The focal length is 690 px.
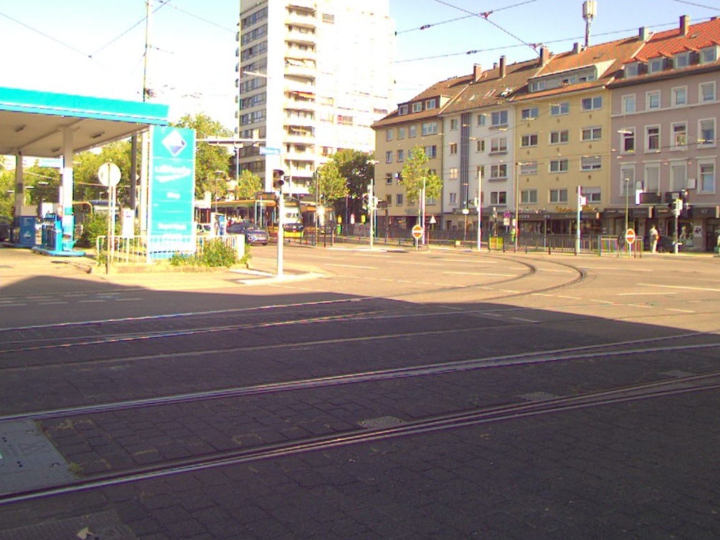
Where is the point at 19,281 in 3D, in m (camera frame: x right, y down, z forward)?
(-7.37, 0.27, 14.18)

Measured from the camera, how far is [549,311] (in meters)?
11.0

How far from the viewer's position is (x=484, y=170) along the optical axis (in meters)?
77.8

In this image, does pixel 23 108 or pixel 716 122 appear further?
pixel 716 122

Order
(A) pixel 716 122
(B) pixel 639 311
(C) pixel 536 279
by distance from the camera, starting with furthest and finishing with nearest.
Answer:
(A) pixel 716 122
(C) pixel 536 279
(B) pixel 639 311

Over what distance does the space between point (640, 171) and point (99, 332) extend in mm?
63212

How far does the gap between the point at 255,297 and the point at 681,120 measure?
5810 cm

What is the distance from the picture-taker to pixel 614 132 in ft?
216

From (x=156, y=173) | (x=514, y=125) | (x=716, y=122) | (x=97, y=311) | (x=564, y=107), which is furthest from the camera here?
(x=514, y=125)

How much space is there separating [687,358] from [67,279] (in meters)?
12.2

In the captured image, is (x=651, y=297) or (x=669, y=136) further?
(x=669, y=136)

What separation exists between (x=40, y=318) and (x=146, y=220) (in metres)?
10.5

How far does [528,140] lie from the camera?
7322 cm

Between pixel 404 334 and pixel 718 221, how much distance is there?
58.3 metres

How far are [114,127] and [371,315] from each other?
1946 cm

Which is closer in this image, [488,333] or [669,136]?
[488,333]

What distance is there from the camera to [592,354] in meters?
7.79

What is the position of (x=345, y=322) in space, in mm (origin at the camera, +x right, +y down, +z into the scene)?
(-212, 664, 9187)

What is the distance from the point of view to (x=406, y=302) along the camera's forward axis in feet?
38.7

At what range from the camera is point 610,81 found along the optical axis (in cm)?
6550

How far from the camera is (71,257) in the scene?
20.5m

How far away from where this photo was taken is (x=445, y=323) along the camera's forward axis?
9.56 meters

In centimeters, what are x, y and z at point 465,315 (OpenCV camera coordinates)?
(147, 61, 1029)
